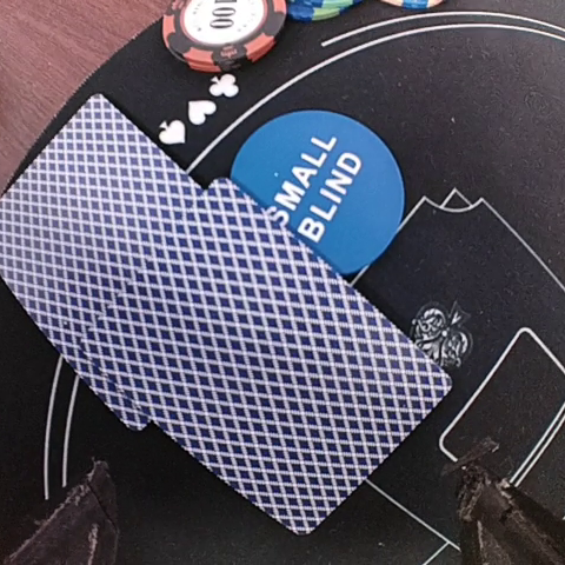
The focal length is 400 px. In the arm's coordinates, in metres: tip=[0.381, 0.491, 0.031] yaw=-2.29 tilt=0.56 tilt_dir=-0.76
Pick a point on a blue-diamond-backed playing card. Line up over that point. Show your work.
Blue-diamond-backed playing card: pixel (259, 359)
Going straight down, the gripper lands at: (285, 484)
Gap right in the image ≈ -0.006 m
Gap up in the image ≈ 0.036 m
Image right, in the arm's axes = (cos(yaw), sin(yaw)) = (cos(-2.29), sin(-2.29)) = (-0.659, -0.752)
Image up, in the arm's axes = (-sin(yaw), cos(yaw)) = (0.752, -0.659)
Move = gap right × image right + gap up × image up = -0.006 × (-0.659, -0.752) + 0.036 × (0.752, -0.659) = (0.031, -0.019) m
New position = tip + move = (0.381, 0.491) + (0.031, -0.019) = (0.412, 0.472) m
Length of the move = √(0.031² + (-0.019)²) = 0.036 m
Already lined up (within 0.02 m)? 0.036 ≥ 0.02, so no
